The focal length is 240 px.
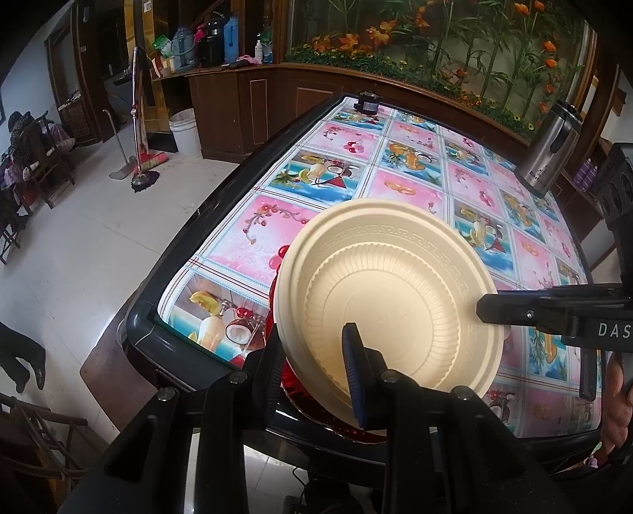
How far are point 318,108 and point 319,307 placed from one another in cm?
59.0

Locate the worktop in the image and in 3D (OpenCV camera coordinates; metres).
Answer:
(412, 186), at (0.163, -0.136, 0.374)

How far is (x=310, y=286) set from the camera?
14.6 centimetres

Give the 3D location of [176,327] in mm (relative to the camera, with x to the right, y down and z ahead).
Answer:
(-142, 62, 213)

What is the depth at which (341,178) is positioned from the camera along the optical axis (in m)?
0.367

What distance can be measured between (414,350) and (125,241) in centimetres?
159.6

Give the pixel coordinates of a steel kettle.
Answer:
[548,148]

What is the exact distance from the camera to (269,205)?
0.319 metres

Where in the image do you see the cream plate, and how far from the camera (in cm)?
(390, 305), 16.0 cm

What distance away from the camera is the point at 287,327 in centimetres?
10.9

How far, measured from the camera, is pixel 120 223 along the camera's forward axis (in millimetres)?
1223

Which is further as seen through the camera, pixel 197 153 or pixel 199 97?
pixel 197 153

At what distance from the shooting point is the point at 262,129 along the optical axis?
1.438m

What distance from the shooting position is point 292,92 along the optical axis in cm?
120.5

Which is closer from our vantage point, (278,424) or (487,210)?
(278,424)

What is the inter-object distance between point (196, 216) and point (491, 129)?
4.900 feet

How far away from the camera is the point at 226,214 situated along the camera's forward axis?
0.996 ft

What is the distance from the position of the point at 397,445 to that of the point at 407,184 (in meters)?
0.401

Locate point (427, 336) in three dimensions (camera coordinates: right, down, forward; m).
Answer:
(0.078, 0.049, 0.152)
